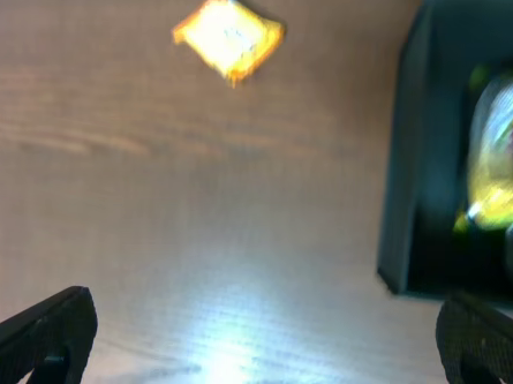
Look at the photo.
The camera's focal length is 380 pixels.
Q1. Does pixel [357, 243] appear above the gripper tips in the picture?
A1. Yes.

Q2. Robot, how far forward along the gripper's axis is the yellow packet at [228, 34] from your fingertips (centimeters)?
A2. Around 25.4 cm to go.

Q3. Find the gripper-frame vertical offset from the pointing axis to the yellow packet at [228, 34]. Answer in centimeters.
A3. Move 4.3 cm up.

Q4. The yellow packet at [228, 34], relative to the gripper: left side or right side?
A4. Left, I think.

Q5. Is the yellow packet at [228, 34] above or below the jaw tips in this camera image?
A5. The yellow packet at [228, 34] appears above the jaw tips in the camera image.

